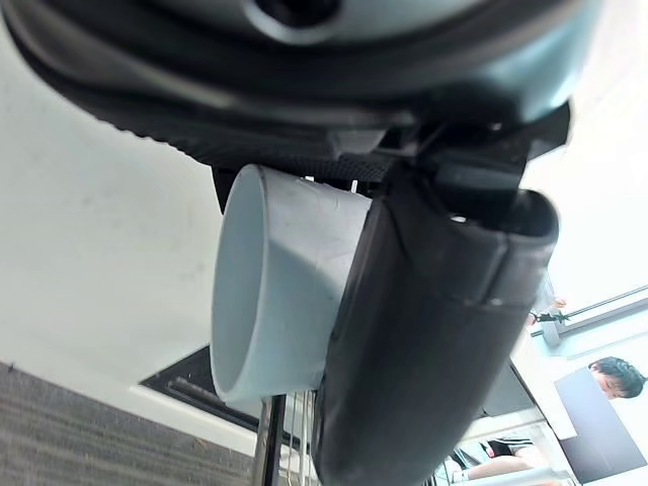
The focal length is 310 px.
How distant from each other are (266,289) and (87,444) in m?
0.73

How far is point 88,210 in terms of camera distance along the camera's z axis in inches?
12.64

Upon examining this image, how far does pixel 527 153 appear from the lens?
0.167 ft

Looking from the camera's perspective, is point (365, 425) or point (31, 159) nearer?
point (365, 425)

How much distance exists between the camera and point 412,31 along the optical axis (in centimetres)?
3.9

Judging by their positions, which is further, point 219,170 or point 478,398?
point 219,170

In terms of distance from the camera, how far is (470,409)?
0.219ft

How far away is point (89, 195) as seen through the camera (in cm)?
30.9

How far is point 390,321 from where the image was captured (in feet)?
0.20

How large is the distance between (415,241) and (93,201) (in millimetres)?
375

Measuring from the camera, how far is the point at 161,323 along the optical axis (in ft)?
1.50

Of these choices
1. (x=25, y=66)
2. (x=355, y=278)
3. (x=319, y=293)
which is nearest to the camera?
(x=355, y=278)

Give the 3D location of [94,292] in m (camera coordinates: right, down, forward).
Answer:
(-0.326, 0.049, 0.408)

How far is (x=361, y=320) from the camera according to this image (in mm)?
68

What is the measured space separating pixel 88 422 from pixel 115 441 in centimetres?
6.4

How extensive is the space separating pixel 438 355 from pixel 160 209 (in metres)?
0.34

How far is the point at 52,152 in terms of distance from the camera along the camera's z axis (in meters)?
0.28

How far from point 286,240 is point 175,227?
302 mm

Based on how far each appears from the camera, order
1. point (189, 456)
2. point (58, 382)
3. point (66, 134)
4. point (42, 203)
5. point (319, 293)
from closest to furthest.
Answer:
point (319, 293), point (66, 134), point (42, 203), point (58, 382), point (189, 456)

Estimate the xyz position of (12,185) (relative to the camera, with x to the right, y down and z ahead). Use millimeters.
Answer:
(-325, -70, 299)

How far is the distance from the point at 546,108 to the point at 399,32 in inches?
1.11

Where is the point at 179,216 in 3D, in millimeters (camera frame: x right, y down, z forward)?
(-171, -43, 329)

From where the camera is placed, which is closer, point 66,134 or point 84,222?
point 66,134
